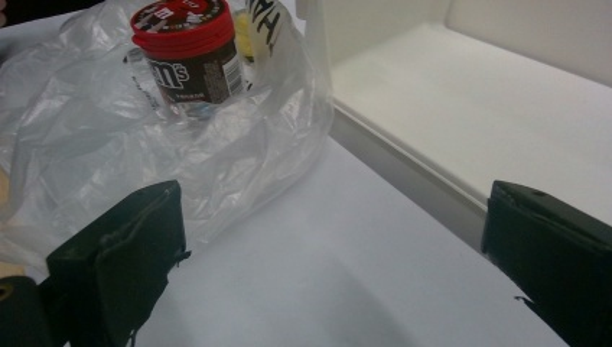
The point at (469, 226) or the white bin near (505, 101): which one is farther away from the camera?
The white bin near (505, 101).
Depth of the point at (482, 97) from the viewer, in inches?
9.7 in.
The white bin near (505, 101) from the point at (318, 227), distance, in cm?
18.2 cm.
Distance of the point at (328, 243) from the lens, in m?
0.170 m.
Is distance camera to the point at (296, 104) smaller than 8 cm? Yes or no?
No.
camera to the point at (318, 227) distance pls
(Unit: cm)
17.7 cm.
